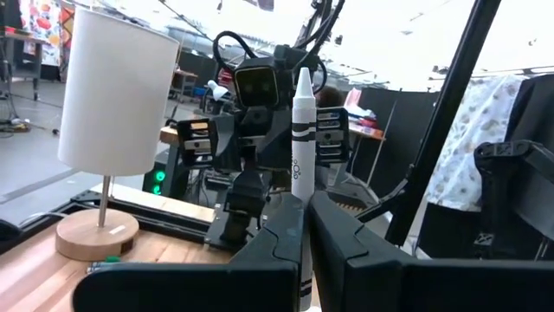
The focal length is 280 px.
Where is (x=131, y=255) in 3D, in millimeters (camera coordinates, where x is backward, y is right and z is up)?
(-545, -289, -190)

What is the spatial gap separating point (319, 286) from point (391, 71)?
516.2cm

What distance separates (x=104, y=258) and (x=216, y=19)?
5.347 meters

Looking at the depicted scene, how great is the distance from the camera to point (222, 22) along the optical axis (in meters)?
5.068

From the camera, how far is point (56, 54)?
506.9 cm

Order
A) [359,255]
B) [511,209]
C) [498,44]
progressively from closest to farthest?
[359,255]
[511,209]
[498,44]

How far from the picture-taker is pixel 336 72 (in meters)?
5.014

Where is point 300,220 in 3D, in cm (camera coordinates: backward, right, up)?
(-8.0, 0.6, -1.8)

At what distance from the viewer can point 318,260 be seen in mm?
82

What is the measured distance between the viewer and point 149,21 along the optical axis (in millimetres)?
5020

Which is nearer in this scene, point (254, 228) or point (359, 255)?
point (359, 255)

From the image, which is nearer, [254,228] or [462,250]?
[254,228]

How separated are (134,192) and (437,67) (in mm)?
4549

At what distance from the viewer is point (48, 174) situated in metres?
2.487

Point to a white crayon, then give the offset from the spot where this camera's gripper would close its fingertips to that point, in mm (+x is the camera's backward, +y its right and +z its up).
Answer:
(302, 130), offset (12, -2, 29)

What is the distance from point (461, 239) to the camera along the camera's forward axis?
2268 mm

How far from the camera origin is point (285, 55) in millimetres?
338

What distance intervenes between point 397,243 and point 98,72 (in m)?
0.676
